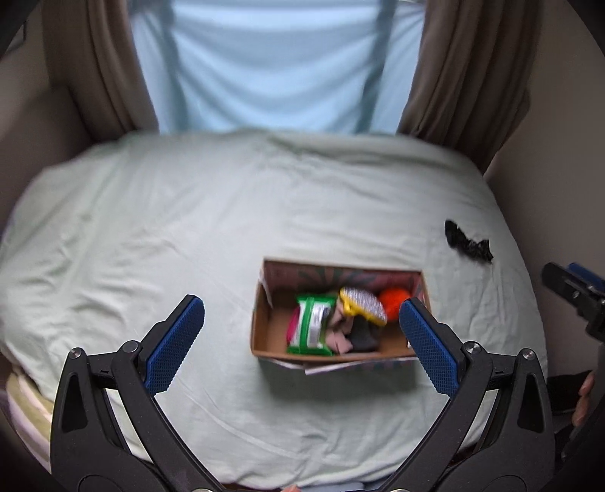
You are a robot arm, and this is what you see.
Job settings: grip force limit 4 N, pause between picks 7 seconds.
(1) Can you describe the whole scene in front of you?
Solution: I'm looking down at a bed covered with a pale sheet, with an open cardboard box of mixed items on it and a small crumpled black item off to the right. Behind the bed, brown curtains hang on either side of a light blue covering. My two gripper fingers with blue pads are in the foreground.
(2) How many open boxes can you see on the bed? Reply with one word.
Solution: One
(3) Which one is closer up, the green wipes pack near (x=312, y=329) or the light blue cloth near (x=276, y=64)?
Solution: the green wipes pack
(4) What's the range from the camera to the cardboard box near (x=264, y=342) (inches)? No need to be exact.
Solution: 15 in
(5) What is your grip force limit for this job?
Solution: My grip force limit is 4 N.
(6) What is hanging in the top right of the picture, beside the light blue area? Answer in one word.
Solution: Curtain
(7) In this picture, how far from the camera is the bed sheet near (x=151, y=234) (inches)? No need to be exact.
Solution: 20 in
(8) Distance of the orange pom-pom near (x=393, y=300) from the lens (inches)? No need to be exact.
Solution: 16 in
